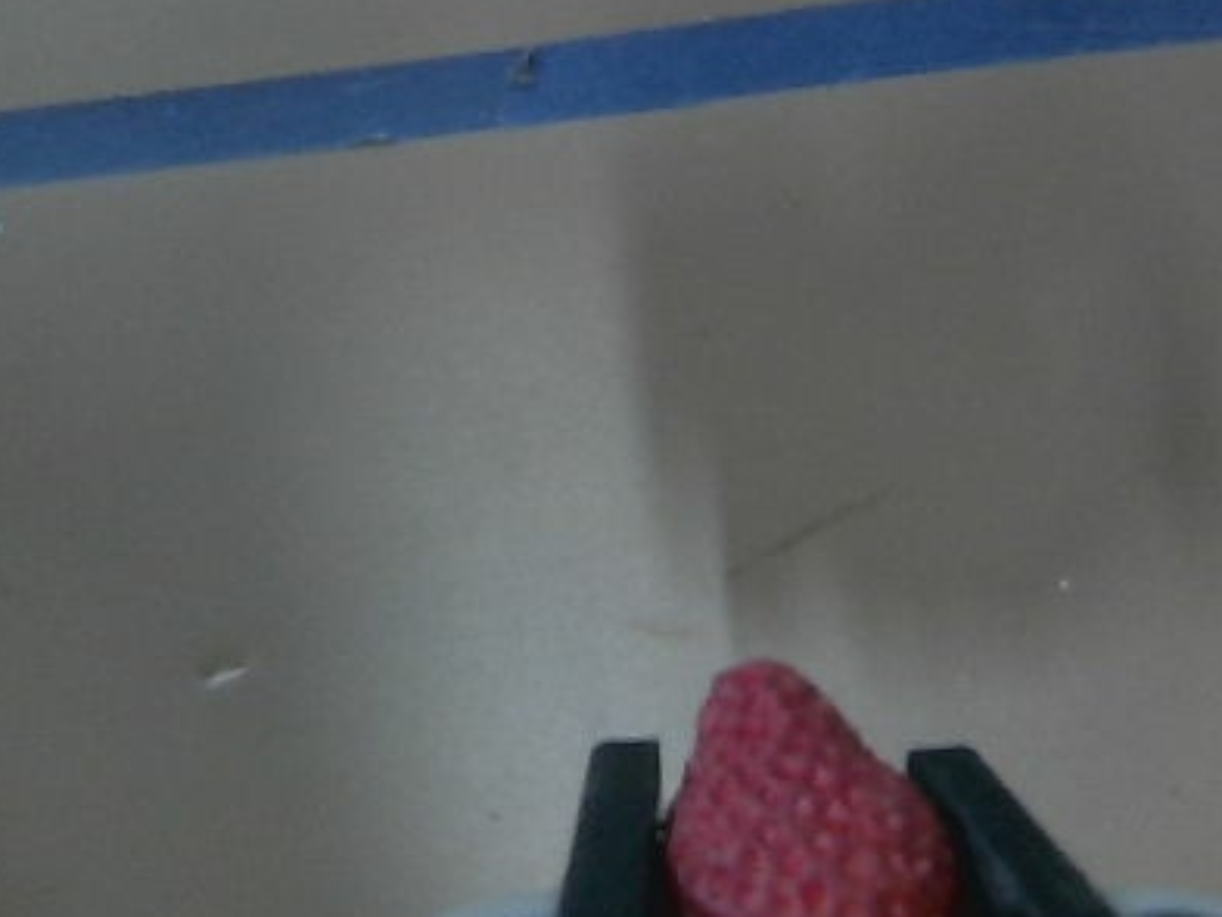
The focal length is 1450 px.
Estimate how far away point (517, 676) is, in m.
0.191
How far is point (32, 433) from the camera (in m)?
0.193
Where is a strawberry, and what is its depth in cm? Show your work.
Position in the image: (806, 850)
Edge pixels: (670, 869), (949, 845)
Size in pixels = √((949 - 670)² + (869 - 845)²) = 280 px
Real size ≈ 2.6 cm
Depth = focal length · real size / size in pixels = 1450 · 2.6 / 280 = 13.5 cm
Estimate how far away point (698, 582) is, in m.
0.187
